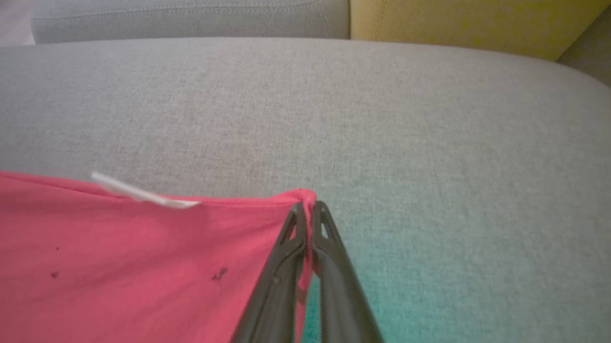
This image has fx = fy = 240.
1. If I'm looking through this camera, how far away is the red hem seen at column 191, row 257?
12.0 cm.
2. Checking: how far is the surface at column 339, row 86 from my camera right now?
Roughly 19.1 cm from the viewpoint.
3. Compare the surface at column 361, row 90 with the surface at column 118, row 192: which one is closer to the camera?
Going with the surface at column 118, row 192.
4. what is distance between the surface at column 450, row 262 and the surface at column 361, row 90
14.0 cm
